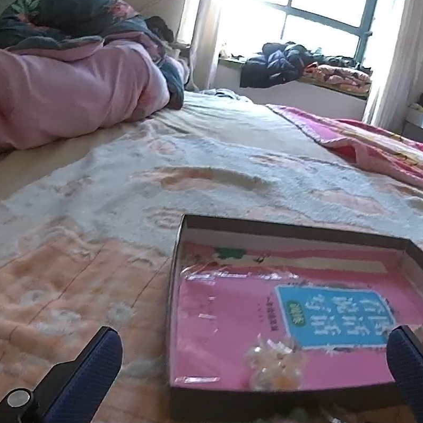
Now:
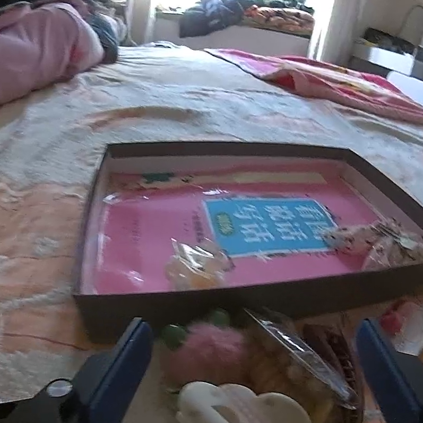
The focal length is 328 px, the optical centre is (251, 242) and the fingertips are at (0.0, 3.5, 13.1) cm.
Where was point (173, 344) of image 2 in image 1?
out of view
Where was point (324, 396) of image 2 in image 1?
out of view
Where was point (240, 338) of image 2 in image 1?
out of view
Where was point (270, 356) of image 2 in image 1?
out of view
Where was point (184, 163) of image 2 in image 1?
[257, 241]
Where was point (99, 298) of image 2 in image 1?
[194, 389]
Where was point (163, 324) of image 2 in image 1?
[249, 417]
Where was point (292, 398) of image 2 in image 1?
out of view
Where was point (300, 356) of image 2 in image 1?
out of view
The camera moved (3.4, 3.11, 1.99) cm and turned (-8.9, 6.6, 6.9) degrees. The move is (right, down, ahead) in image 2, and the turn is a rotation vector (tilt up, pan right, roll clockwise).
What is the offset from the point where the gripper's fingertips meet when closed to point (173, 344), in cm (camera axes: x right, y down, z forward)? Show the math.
In image 1: out of view, so can't triangulate
Depth ≈ 14.9 cm
Right of the camera ≈ -3.7 cm
Down from the camera ≈ 4.9 cm
From the fingertips = (right, down, depth) - fingertips = (-3.7, 4.9, 14.9) - (0.0, 3.5, 13.1) = (-3.7, 1.4, 1.8) cm
Between the fingers? no
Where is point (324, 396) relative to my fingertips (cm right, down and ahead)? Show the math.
In image 1: out of view, so can't triangulate
Depth ≈ 13.2 cm
Right of the camera ≈ 3.2 cm
Down from the camera ≈ 6.9 cm
From the fingertips = (right, down, depth) - fingertips = (3.2, 6.9, 13.2) - (0.0, 3.5, 13.1) = (3.2, 3.4, 0.1) cm
Between the fingers? no
